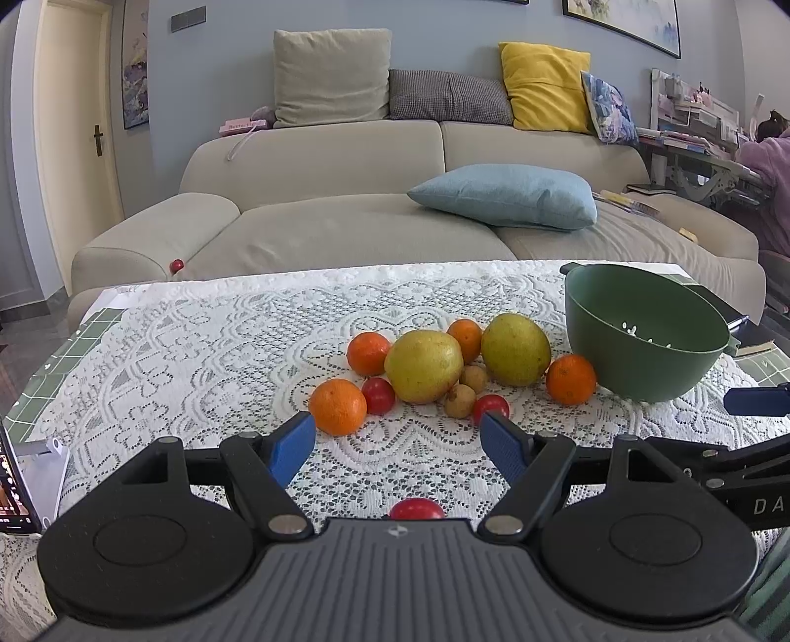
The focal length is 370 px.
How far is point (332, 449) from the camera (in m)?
0.281
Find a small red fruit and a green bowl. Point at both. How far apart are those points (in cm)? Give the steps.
Small red fruit: pixel (379, 395), depth ≈ 30.8 cm
Green bowl: pixel (681, 335), depth ≈ 35.1 cm
Difference across the image ≈ 36.4 cm
Depth difference = 35.1 - 30.8 = 4.3 cm
Total distance = √(difference across the image² + depth difference²) = √(36.4² + 4.3²) = 36.7 cm
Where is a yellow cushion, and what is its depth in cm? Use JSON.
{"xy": [541, 76], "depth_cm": 115.4}
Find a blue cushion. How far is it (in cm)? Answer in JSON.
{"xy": [492, 194], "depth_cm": 79.3}
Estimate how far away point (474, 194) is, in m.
0.807
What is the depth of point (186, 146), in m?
1.247
